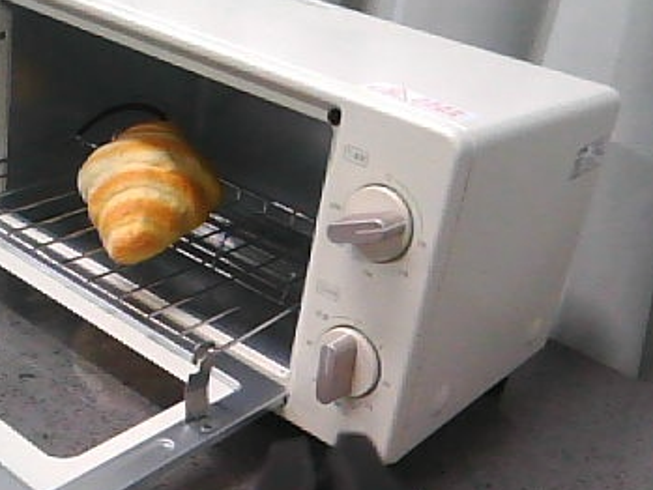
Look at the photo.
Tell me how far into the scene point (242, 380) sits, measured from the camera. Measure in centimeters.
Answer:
49.4 cm
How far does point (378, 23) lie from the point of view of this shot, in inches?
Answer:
24.2 in
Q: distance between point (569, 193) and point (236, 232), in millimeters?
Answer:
262 mm
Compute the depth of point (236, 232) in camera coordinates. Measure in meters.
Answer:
0.689 m
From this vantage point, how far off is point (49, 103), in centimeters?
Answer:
63.1 cm
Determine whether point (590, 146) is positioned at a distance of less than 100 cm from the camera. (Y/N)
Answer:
Y
